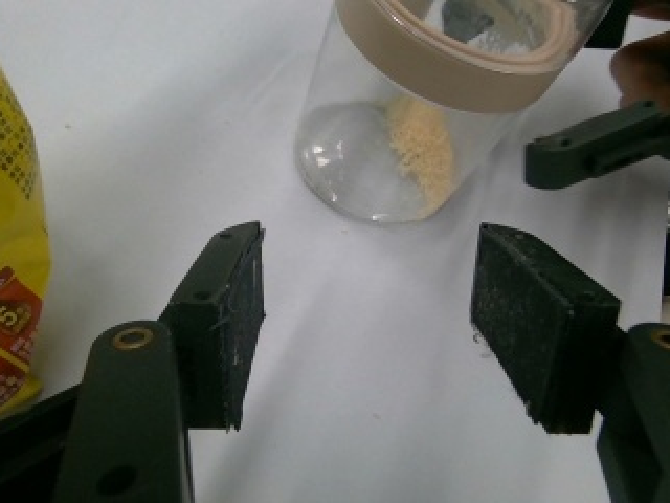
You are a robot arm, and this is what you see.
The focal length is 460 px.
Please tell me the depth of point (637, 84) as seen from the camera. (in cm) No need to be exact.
20 cm
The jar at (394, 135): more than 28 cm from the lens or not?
No
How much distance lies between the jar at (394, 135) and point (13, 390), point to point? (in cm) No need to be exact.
14 cm
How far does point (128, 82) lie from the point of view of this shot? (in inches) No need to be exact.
8 in
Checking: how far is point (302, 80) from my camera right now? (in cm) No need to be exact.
23 cm
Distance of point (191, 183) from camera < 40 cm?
Yes
